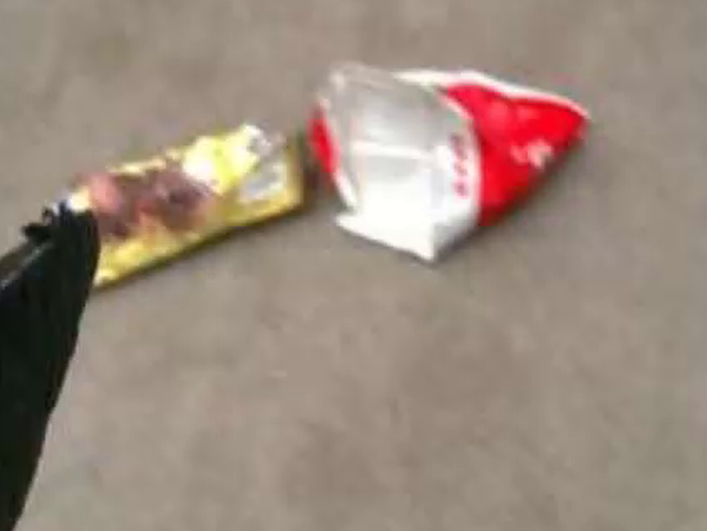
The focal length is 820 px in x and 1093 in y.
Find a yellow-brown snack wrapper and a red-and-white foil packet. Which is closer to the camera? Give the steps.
Yellow-brown snack wrapper: at (168, 203), depth ≈ 54.4 cm
Red-and-white foil packet: at (431, 153), depth ≈ 45.7 cm
Compare the depths: 45.7 < 54.4
Closer: red-and-white foil packet
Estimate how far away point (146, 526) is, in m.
0.423
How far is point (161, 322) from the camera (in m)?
0.502
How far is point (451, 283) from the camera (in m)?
0.452
